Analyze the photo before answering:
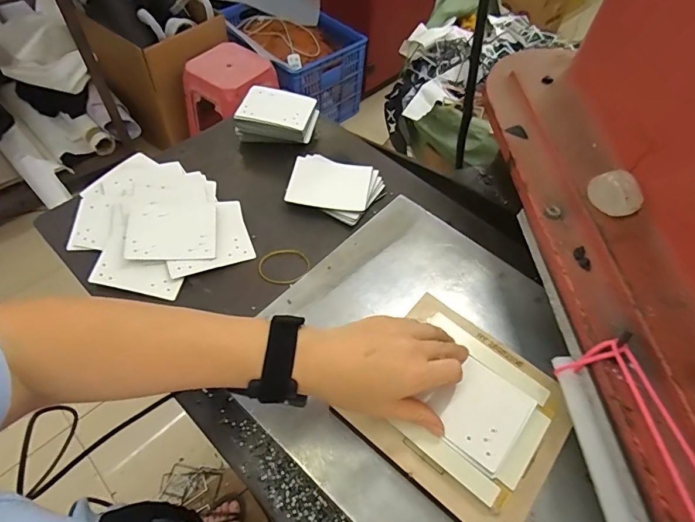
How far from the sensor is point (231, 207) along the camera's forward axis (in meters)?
0.56

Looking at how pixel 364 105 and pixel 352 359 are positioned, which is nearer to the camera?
pixel 352 359

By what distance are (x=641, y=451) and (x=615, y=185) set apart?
227mm

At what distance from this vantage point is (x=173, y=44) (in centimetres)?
170.2

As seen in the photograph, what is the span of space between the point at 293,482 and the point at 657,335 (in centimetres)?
33.2

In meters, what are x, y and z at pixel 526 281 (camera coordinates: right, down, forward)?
(0.211, 0.024, 0.507)

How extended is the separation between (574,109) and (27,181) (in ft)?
6.12

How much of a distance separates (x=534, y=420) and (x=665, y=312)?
0.460 feet

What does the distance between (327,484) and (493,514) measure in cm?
13.7

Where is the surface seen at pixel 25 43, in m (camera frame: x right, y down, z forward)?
(-1.349, -0.912, 1.805)

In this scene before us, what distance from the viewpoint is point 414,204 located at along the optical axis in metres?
0.57

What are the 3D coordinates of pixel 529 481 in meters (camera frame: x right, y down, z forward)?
(0.154, 0.186, 0.364)

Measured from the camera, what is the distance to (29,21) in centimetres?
175.9

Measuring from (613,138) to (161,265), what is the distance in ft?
1.71

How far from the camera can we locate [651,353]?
1.109 feet

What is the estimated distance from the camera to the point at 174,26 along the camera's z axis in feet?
5.50

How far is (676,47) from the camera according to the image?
408mm

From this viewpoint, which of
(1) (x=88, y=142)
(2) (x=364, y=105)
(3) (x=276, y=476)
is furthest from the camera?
(2) (x=364, y=105)

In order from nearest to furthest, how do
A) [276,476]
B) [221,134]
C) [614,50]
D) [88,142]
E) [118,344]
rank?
[118,344]
[276,476]
[614,50]
[221,134]
[88,142]

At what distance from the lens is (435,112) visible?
3.632ft

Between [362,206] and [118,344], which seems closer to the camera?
[118,344]

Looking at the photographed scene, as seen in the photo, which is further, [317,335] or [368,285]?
[368,285]

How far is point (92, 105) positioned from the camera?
5.642 ft
